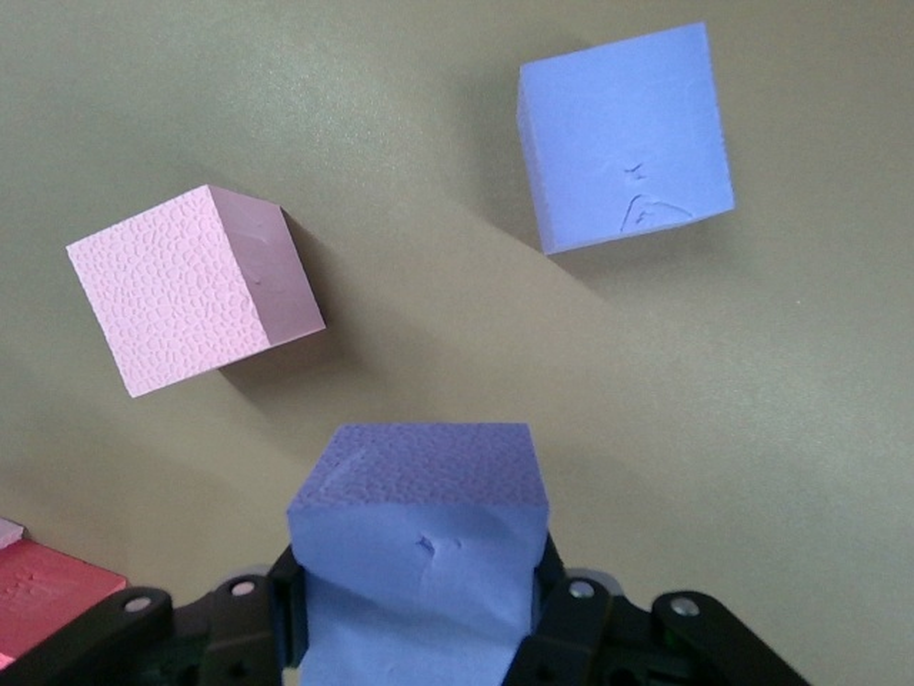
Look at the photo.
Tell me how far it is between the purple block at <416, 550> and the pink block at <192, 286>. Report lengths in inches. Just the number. 5.1
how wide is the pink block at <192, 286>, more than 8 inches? no
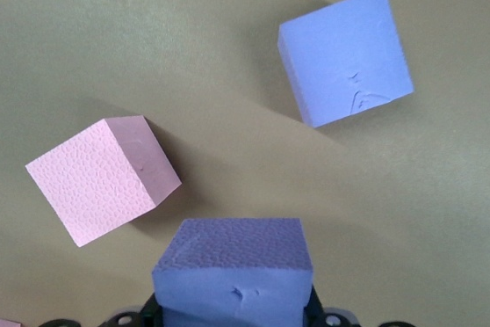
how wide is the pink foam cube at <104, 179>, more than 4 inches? no
